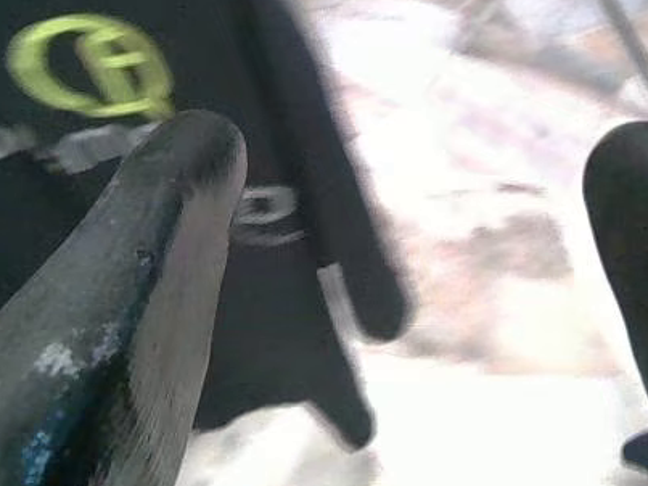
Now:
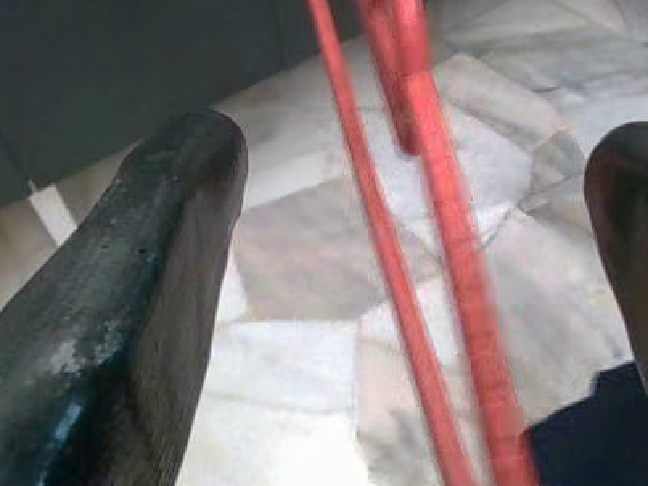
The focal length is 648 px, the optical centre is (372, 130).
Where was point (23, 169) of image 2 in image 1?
hidden
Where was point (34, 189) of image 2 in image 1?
hidden
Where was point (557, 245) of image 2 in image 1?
[487, 72]
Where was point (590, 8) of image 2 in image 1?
out of view
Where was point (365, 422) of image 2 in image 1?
hidden
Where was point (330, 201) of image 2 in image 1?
hidden
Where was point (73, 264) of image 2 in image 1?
on the gripper
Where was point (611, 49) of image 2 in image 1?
out of view
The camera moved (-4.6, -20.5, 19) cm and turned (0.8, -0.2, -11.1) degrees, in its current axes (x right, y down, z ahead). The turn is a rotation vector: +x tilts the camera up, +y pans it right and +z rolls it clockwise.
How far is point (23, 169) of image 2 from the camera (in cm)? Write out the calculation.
In image 1: hidden, so can't triangulate
Depth by eye ≈ 70.9 cm
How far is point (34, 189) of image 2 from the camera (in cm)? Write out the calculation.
In image 1: hidden, so can't triangulate
Depth by eye ≈ 73.0 cm
